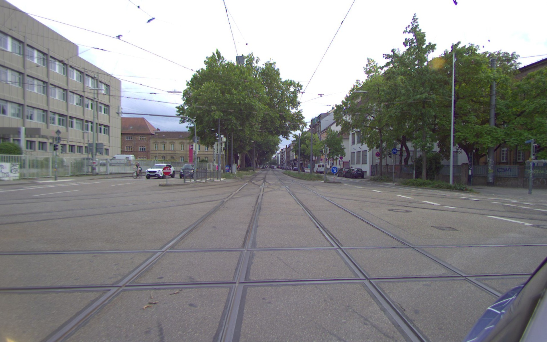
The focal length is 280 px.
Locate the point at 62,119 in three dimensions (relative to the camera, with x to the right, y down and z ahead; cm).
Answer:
(-3899, -868, 5320)

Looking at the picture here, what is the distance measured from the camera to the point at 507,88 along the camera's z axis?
83.1 ft

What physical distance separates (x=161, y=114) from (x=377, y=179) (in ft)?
76.9

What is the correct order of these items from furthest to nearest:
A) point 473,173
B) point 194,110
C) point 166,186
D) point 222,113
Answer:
1. point 194,110
2. point 222,113
3. point 473,173
4. point 166,186

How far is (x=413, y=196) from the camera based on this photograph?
13.6m

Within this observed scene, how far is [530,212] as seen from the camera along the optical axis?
9517 mm

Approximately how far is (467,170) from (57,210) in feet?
95.2

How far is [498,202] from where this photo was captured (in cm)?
1205

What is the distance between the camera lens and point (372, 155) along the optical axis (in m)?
47.2

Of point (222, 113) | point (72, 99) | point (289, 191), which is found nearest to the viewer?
point (289, 191)

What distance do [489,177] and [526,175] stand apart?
2.36 metres

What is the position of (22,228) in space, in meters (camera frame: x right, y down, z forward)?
(-5.29, 1.25, 6.06)

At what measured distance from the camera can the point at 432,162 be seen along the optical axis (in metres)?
29.1

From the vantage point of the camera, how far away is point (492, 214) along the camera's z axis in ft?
29.5

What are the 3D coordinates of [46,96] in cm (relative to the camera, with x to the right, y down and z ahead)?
(-3824, -1180, 4841)

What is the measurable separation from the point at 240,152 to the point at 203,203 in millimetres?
39111

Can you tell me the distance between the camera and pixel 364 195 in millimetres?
14191

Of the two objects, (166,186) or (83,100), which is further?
(83,100)

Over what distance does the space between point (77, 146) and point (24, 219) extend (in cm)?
5937

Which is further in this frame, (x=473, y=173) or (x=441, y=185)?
(x=473, y=173)

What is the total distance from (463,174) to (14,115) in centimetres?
5903

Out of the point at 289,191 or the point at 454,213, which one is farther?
the point at 289,191

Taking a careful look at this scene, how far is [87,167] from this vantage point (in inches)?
1554
